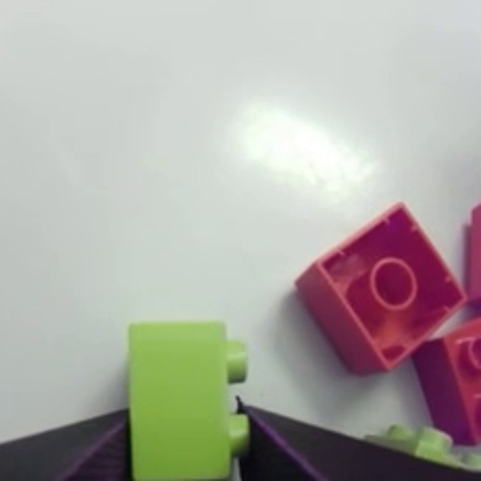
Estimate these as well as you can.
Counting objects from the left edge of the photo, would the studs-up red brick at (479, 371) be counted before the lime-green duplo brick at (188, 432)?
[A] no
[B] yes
A

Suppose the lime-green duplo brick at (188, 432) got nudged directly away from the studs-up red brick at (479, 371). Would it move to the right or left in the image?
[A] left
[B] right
A

